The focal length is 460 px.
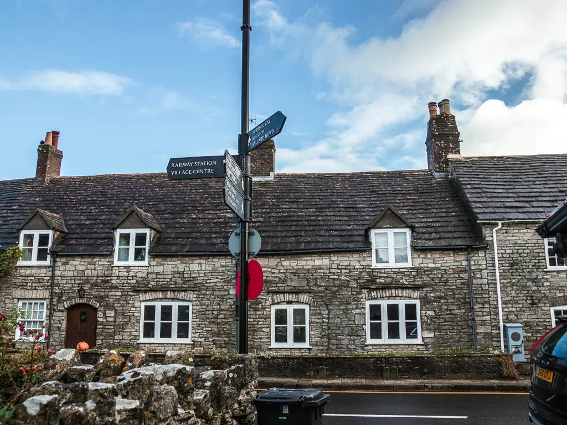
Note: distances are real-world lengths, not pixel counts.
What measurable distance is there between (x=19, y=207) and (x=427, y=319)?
16.8 metres

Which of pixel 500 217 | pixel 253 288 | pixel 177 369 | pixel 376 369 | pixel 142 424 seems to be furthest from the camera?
pixel 500 217

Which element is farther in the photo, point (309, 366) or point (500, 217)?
point (500, 217)

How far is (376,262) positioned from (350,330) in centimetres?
250

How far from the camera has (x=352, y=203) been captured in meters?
18.2

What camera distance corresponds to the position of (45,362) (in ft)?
21.9

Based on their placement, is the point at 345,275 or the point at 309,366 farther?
the point at 345,275

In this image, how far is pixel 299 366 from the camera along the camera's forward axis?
12.6m

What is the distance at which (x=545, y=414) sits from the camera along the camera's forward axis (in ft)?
17.6

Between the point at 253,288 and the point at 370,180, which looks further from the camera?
the point at 370,180

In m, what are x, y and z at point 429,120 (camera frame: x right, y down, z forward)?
(6.55, -4.10, 20.39)

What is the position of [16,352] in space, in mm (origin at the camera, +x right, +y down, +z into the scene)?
(-4043, 2120, 6918)

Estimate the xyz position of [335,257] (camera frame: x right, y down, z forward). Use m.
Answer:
(1.81, 1.54, 15.77)

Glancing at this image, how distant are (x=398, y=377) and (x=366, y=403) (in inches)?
111

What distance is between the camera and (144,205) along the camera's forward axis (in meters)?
19.0

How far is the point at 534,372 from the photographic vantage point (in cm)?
586

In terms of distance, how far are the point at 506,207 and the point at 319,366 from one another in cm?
891

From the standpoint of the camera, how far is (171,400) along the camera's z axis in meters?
5.23

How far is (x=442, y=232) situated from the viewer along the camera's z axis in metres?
16.0

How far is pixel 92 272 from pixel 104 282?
586mm

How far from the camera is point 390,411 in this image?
29.0ft

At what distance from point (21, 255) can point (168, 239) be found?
5377mm

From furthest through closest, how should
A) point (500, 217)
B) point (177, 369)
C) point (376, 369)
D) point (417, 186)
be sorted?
point (417, 186) > point (500, 217) > point (376, 369) > point (177, 369)
